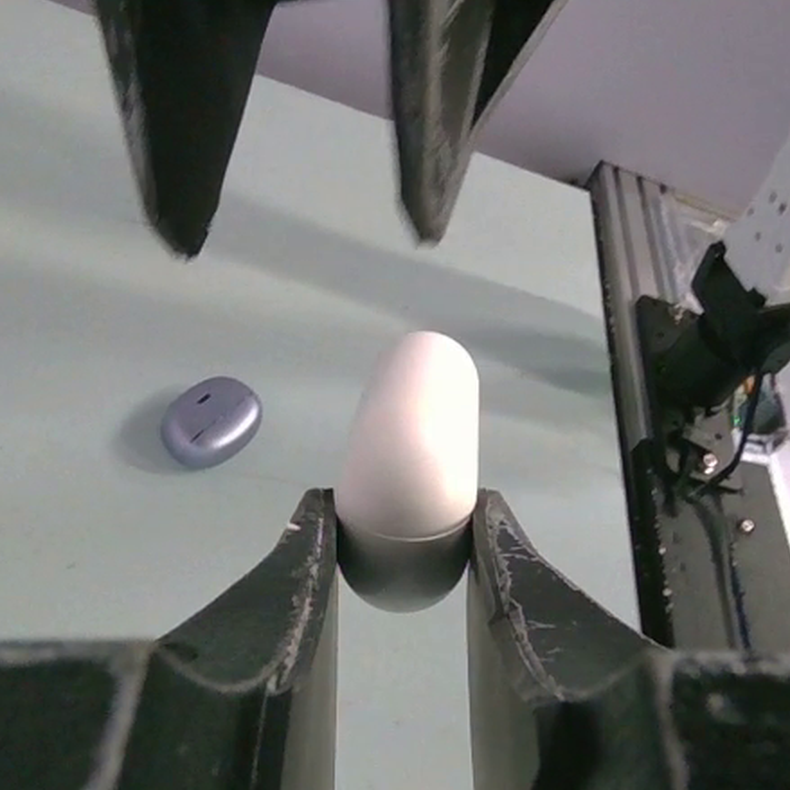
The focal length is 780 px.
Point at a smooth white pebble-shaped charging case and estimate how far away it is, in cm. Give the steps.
Location: (403, 493)
Edge pixels: (343, 470), (478, 472)
Apparent size = sqrt((478 - 343)^2 + (472 - 470)^2) = 135 px
True size ≈ 2.3 cm
Distance = focal length * true size / apparent size = 780 * 2.3 / 135 = 13.3 cm
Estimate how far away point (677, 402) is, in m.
0.628
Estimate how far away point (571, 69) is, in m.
0.768
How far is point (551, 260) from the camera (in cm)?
71.3
